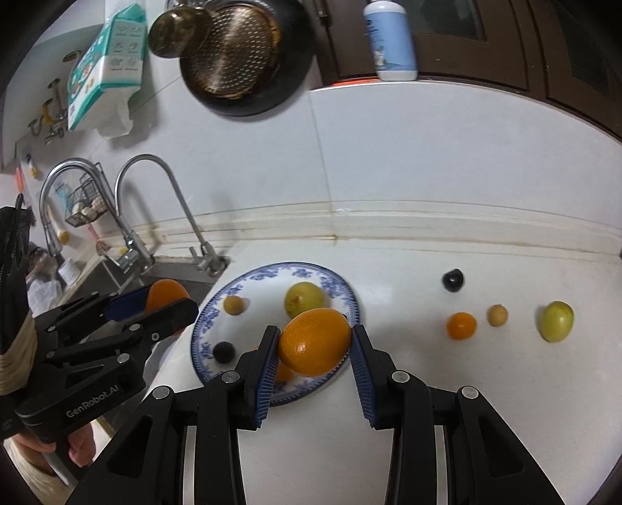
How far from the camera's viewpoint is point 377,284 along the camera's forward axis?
12.32 inches

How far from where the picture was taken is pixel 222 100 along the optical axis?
0.266 meters

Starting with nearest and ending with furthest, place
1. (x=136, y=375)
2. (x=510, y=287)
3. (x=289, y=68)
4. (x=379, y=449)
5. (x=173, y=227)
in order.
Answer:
(x=136, y=375) → (x=379, y=449) → (x=289, y=68) → (x=510, y=287) → (x=173, y=227)

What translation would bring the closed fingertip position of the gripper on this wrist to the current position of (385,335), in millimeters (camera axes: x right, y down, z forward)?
(78, 39, 123)

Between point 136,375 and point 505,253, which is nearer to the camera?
point 136,375

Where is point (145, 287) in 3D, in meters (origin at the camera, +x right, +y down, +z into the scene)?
(-0.129, 0.015, 0.151)

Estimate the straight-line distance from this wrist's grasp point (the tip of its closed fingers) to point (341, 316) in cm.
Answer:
2.4

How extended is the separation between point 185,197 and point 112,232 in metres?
0.531

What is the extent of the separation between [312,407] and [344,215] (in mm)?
288

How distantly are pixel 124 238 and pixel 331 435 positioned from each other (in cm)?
60.6

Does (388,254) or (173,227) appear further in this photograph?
(173,227)

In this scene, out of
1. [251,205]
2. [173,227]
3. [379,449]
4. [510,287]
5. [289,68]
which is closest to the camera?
[379,449]

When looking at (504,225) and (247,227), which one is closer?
(504,225)

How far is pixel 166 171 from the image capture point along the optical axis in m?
0.302

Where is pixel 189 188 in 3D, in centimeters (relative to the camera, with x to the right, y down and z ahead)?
(-26.4, -16.8, 43.9)

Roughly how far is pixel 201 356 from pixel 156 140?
0.436 m

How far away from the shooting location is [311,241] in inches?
16.61

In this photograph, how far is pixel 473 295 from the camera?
260mm

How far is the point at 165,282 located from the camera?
15.1 centimetres

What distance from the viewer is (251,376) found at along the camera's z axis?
7.5 centimetres

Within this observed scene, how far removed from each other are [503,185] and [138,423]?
0.442 m

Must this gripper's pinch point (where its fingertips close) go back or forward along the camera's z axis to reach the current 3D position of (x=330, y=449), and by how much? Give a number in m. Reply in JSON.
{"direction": "forward", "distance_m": 0.039}

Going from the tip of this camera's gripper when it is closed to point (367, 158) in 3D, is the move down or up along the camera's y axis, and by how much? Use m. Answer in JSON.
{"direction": "up", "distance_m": 0.195}

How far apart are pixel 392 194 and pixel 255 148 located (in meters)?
0.231

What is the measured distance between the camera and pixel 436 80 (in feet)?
0.718

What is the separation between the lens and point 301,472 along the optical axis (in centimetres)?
15.3

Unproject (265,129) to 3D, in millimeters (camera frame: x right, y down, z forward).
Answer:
(-76, -214, 323)
